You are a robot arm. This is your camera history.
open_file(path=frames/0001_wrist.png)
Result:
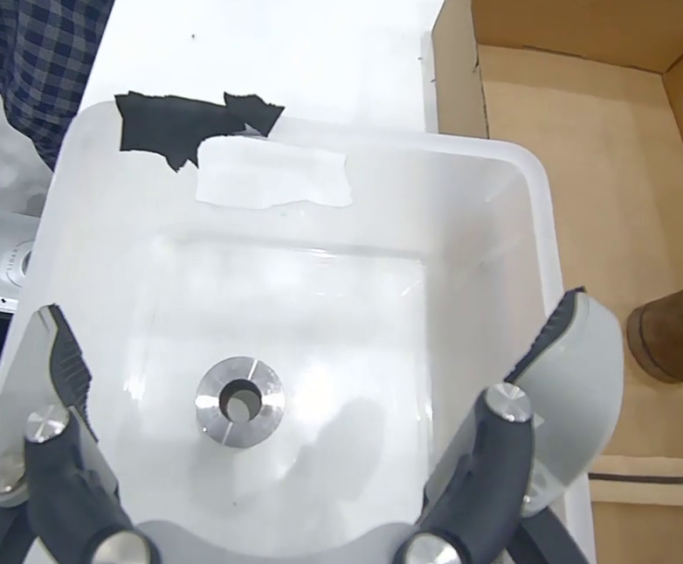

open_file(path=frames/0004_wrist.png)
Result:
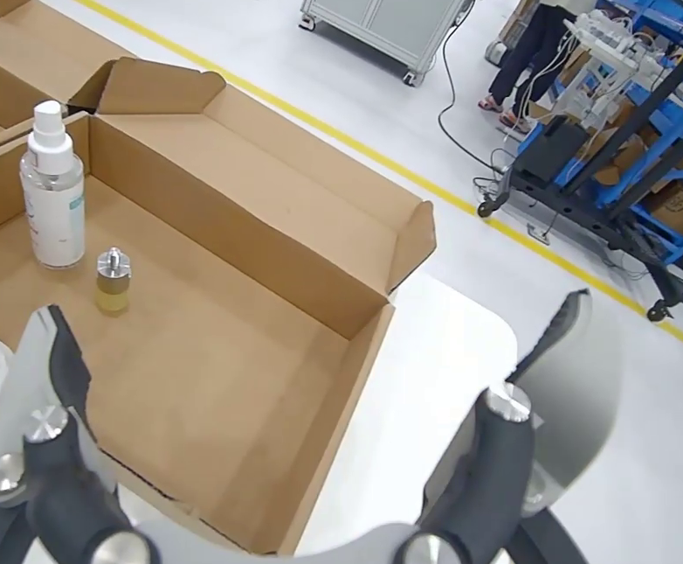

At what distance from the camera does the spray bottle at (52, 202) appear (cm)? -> 27.4 centimeters
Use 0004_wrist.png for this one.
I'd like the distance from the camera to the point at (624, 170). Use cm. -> 236.2 centimeters
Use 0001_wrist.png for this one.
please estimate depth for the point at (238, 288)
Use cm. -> 24.5 centimeters
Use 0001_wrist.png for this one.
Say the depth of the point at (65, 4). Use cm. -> 33.9 centimeters
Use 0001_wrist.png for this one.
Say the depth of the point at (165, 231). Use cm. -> 24.6 centimeters
